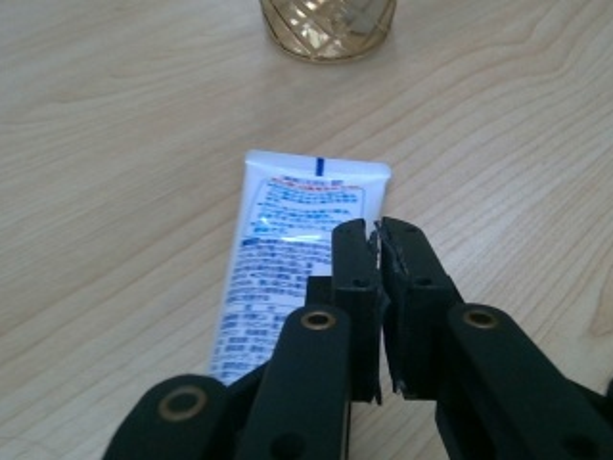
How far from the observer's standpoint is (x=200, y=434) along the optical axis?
0.052m

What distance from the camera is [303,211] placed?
0.510 ft

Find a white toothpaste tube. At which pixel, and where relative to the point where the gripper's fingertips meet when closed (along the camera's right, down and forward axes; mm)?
[294,230], offset (-20, -7, 33)

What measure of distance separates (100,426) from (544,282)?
0.168m

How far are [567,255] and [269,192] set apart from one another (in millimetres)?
121

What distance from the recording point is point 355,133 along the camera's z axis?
195 millimetres

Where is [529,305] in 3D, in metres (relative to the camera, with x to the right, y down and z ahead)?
(0.084, 0.029, 0.151)

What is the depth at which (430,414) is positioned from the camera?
0.445 ft

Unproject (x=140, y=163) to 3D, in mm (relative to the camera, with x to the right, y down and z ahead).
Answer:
(-75, -30, 193)

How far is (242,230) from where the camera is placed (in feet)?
0.497

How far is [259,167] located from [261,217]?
0.110 ft

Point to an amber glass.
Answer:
(326, 27)

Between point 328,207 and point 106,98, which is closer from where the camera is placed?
point 328,207

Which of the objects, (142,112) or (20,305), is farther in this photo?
(142,112)

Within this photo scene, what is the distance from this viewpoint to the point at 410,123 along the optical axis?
19.6 centimetres

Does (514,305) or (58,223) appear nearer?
(514,305)

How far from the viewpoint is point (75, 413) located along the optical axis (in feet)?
0.475

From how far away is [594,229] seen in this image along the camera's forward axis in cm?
16.4

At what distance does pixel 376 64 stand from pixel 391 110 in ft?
0.108
